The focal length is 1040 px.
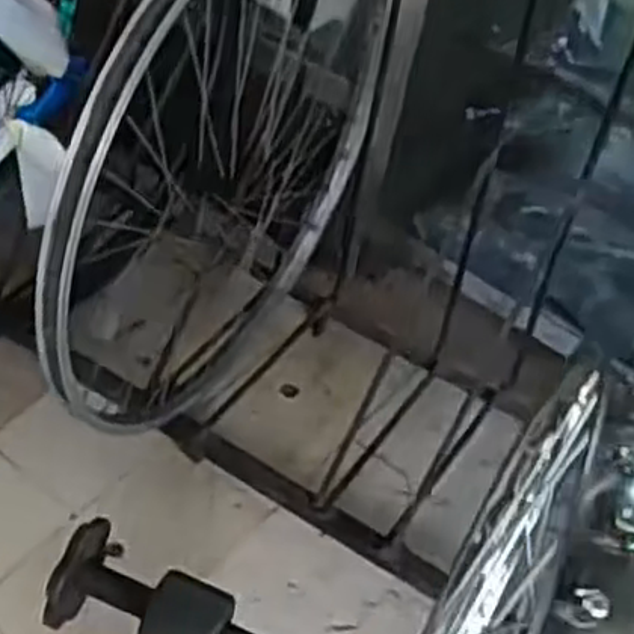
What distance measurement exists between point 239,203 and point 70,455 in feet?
1.111

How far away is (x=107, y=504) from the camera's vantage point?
44.25 inches

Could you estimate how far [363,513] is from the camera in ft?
3.822

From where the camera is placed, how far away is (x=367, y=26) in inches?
47.01

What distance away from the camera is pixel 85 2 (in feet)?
4.431

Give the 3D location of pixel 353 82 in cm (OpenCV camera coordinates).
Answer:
(4.0, -27.0, 122.6)

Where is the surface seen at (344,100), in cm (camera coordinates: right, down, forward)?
(3.0, -25.3, 124.1)

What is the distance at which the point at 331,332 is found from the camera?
1316mm

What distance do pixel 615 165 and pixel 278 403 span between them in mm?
504

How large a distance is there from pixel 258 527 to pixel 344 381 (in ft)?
0.844

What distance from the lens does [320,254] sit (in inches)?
50.92

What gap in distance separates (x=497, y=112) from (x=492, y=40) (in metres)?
0.159

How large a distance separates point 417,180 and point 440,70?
0.502 feet

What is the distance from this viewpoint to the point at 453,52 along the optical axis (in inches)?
49.15

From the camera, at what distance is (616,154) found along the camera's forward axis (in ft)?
4.381

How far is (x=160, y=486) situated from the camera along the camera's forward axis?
3.820 ft

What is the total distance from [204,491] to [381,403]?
23.7 centimetres

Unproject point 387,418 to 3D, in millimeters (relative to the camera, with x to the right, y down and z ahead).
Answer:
(80, 120, 1235)
